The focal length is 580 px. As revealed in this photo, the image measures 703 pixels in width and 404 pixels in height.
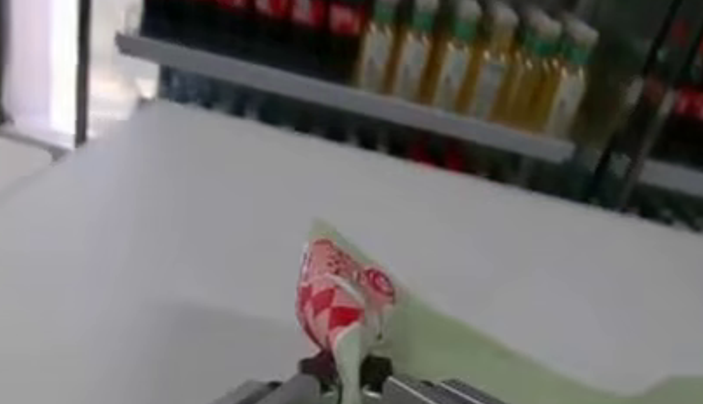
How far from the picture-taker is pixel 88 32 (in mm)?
997

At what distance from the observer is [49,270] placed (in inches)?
12.15

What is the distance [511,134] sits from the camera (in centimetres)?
109.9

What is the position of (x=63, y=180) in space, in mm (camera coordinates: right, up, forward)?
(-207, 16, 399)

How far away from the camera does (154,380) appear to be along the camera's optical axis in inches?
10.17

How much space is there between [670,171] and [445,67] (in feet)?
1.522

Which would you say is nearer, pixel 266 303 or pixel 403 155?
pixel 266 303

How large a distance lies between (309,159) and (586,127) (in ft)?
2.362

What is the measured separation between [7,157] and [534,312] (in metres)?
0.393

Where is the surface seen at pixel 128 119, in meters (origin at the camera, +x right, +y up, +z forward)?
(-0.208, 0.077, 0.524)

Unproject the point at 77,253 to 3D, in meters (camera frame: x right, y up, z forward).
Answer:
(-0.162, -0.030, 0.328)

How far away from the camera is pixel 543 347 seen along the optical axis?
36.3cm

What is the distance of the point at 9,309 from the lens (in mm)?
274

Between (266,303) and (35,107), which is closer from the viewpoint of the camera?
(266,303)

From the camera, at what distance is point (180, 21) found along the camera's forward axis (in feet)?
3.559

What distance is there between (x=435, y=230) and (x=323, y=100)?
26.61 inches

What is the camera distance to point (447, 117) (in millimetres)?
1093

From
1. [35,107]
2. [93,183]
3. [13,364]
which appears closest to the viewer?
[13,364]

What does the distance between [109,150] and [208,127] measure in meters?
0.114

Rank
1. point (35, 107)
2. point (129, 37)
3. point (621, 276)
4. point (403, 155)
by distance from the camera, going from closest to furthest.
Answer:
point (621, 276)
point (129, 37)
point (403, 155)
point (35, 107)

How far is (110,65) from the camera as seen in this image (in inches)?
62.88

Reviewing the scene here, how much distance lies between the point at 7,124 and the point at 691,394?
79.52 inches

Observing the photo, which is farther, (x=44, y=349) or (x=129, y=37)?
(x=129, y=37)
